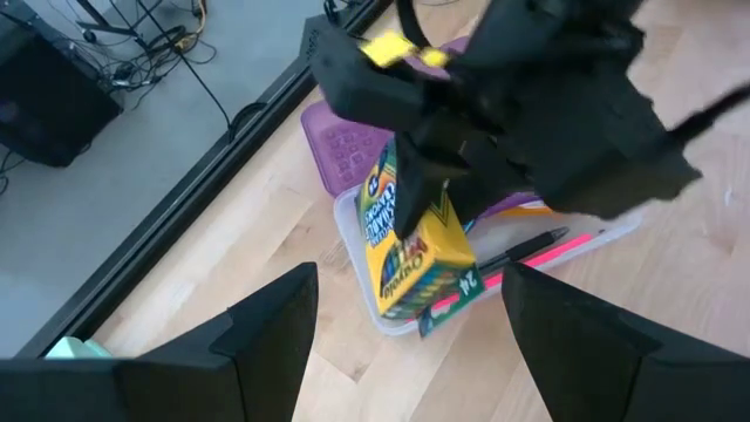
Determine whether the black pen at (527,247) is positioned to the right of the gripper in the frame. Yes
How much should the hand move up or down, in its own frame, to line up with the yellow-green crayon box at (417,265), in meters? Go 0.046 meters down.
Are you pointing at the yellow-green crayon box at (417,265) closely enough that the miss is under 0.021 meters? No
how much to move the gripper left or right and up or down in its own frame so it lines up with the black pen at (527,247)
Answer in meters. It's 0.112 meters right and 0.076 meters down.
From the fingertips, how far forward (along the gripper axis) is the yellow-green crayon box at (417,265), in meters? 0.098 meters along the approach axis.
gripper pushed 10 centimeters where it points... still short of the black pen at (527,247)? Yes
